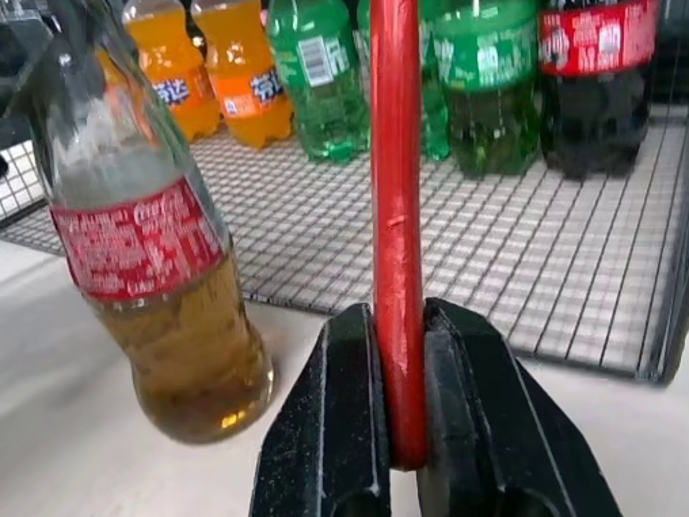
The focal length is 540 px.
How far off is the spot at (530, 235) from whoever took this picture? 0.291 m.
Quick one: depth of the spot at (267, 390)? 0.226 m.
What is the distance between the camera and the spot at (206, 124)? 0.519 m.
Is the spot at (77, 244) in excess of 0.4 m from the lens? No.
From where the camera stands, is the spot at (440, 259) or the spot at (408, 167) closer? The spot at (408, 167).
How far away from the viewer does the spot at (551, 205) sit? 0.313 m.
